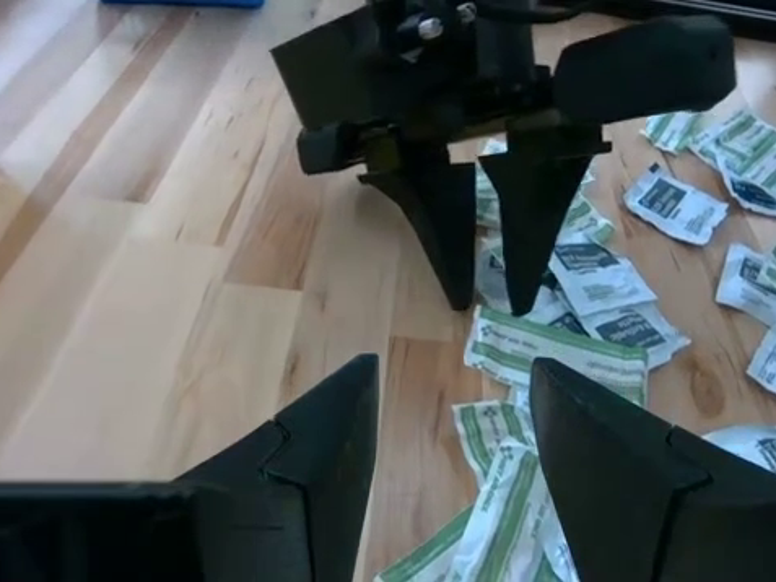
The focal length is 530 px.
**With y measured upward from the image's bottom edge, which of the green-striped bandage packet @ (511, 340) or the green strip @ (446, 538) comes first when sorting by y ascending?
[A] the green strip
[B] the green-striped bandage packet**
A

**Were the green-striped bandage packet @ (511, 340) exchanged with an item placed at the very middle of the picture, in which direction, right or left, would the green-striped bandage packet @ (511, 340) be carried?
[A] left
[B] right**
A

